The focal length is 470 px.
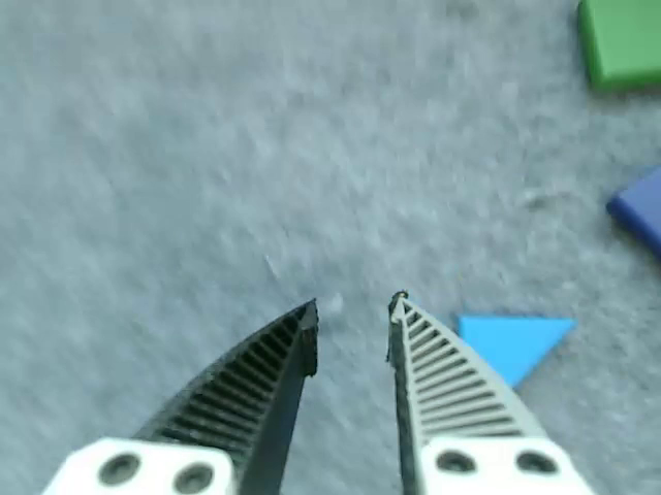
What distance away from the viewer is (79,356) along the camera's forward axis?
0.590 feet

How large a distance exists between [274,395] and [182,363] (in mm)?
87

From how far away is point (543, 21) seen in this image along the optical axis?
0.177 m

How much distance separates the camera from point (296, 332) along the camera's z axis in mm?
117

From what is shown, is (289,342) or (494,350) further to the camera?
(494,350)

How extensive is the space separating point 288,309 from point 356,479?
5.9cm

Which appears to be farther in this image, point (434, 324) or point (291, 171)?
point (291, 171)

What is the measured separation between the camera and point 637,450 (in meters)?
0.134

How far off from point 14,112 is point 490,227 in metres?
0.221

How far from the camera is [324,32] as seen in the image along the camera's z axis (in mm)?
196

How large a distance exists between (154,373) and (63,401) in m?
0.038

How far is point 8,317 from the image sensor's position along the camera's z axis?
191mm

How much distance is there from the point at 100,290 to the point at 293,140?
0.318 ft

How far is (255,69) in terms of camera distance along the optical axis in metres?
0.199

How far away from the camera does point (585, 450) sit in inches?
5.39

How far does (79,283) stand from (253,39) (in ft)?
0.411

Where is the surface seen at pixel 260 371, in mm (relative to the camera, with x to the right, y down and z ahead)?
(-15, 27, 104)

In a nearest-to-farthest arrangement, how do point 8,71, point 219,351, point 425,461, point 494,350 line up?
point 425,461, point 494,350, point 219,351, point 8,71

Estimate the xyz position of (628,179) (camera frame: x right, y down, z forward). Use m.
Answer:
(0.099, -0.023, 0.155)

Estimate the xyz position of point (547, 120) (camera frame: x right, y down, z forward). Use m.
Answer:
(0.077, -0.046, 0.167)

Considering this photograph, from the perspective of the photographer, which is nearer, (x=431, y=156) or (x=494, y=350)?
(x=494, y=350)

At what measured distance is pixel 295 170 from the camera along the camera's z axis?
0.182 meters

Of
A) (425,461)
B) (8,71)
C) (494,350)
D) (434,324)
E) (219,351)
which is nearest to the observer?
(425,461)
